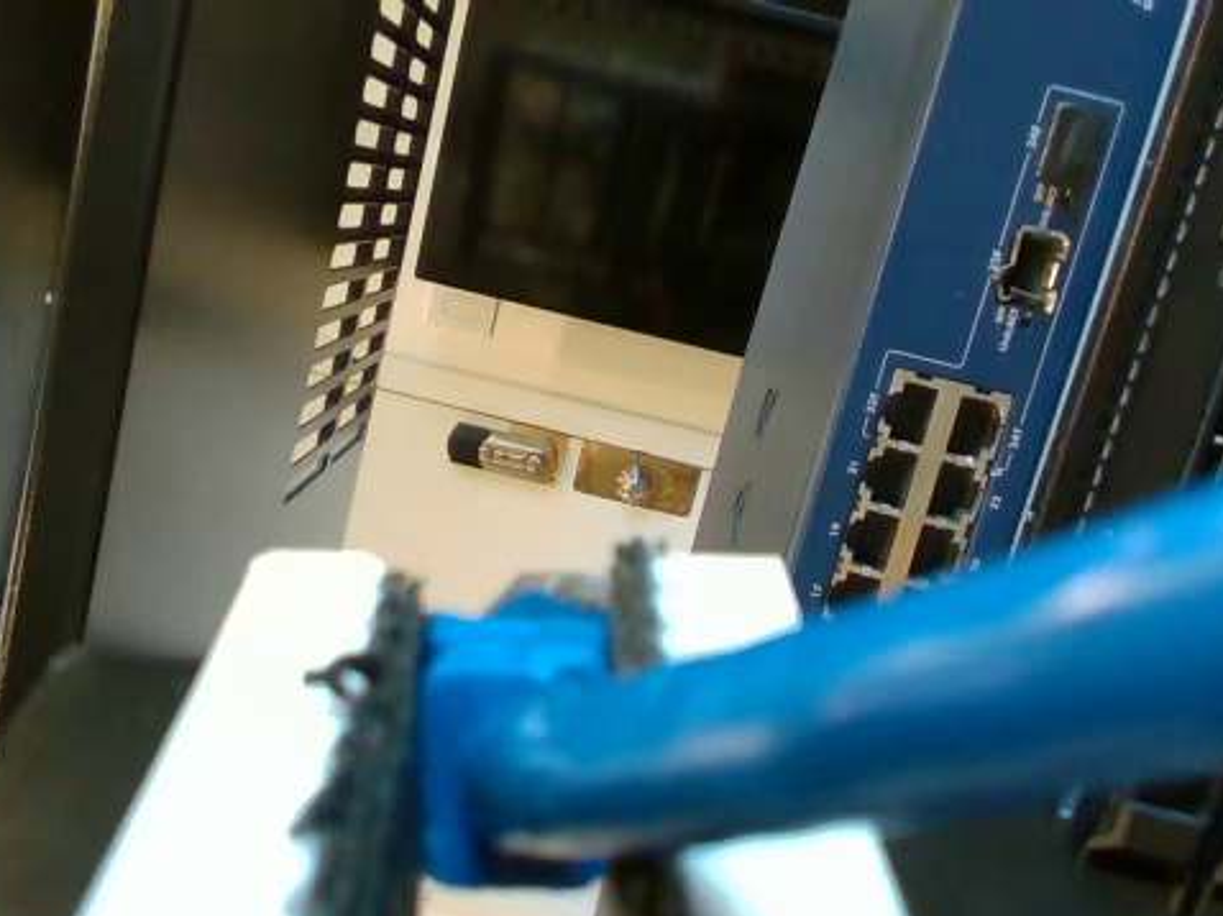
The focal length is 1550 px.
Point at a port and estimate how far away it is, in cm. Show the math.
Position in the image: (1027, 282)
Opposite edges: (1022, 305), (1040, 228)
Apparent span = sqrt((1040 - 1022)^2 + (305 - 228)^2) = 79 px
True span: about 1.6 cm
Depth = focal length * true span / apparent span = 1550 * 1.6 / 79 = 31.4 cm
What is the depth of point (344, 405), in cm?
62.6
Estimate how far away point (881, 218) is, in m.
0.334
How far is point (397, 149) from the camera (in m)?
0.612
